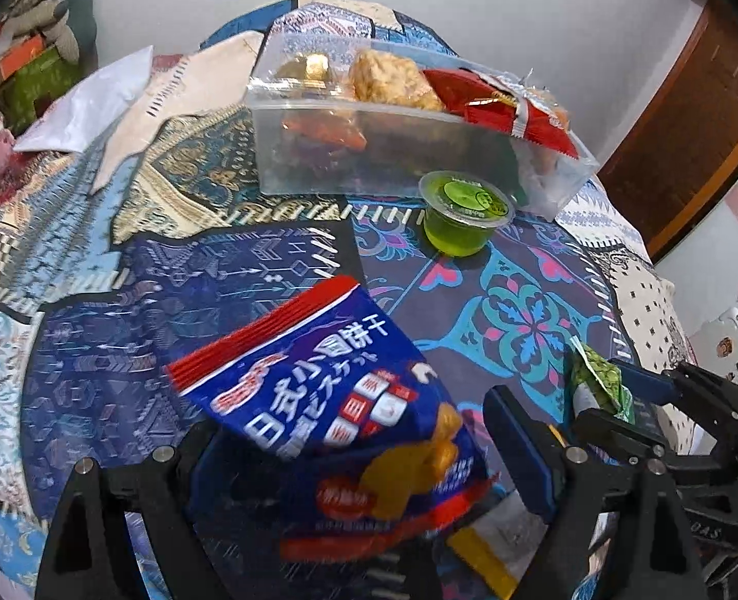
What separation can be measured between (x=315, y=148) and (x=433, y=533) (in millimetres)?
198

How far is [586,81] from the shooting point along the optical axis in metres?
1.128

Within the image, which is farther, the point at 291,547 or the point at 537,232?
the point at 537,232

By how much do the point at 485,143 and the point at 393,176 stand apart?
0.064 metres

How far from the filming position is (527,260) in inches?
7.81

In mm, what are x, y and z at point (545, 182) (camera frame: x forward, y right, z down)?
(206, 137, -92)

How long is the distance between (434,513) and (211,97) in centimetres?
39.7

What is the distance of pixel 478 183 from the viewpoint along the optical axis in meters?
0.180

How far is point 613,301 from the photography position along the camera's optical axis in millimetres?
195

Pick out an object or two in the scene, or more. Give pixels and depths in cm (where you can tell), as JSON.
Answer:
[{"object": "green packet", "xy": [599, 382], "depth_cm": 12.5}, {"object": "clear box", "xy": [371, 146]}, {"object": "white cloth", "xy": [88, 105]}]

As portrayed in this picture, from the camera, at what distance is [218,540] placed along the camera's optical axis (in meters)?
0.083

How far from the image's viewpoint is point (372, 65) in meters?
0.169

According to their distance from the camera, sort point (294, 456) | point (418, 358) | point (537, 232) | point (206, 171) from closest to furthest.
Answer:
point (294, 456) → point (418, 358) → point (206, 171) → point (537, 232)

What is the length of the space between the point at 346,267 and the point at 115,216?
17.1cm

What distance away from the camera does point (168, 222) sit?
0.551 ft

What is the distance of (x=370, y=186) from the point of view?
0.649ft

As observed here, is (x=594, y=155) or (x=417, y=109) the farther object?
(x=594, y=155)

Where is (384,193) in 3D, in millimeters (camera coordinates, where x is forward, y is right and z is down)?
(205, 10, -72)
